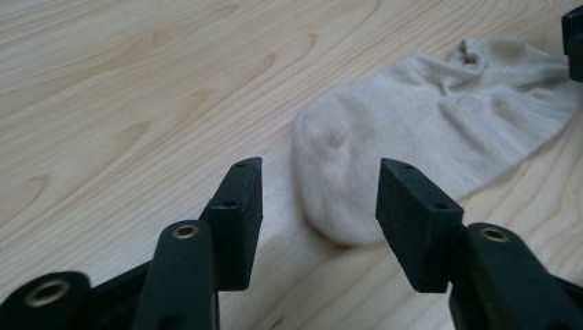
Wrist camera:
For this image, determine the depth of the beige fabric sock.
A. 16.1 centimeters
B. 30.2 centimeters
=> A.
